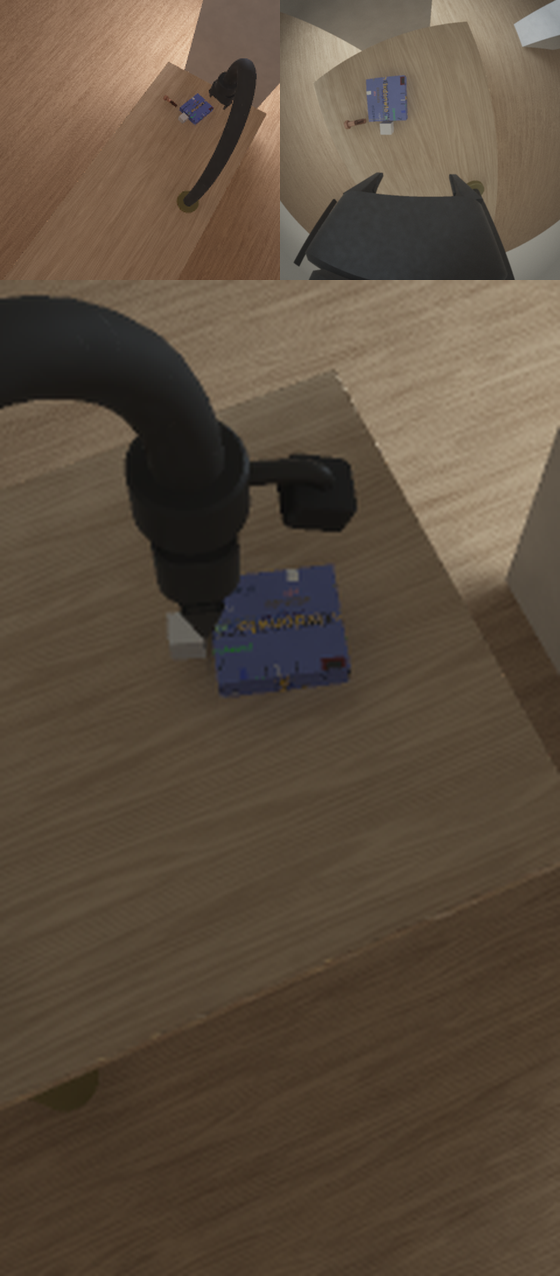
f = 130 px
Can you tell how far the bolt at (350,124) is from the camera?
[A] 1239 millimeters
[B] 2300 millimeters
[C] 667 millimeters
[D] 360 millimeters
[D] 360 millimeters
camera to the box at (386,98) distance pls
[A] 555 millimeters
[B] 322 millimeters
[B] 322 millimeters
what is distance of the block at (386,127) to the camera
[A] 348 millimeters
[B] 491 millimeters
[A] 348 millimeters
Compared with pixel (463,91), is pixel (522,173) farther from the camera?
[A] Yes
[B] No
[A] Yes
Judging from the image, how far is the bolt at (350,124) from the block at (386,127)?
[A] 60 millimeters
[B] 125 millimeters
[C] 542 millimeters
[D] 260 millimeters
[B] 125 millimeters
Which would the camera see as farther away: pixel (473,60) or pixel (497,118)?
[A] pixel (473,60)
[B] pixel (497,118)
[B] pixel (497,118)
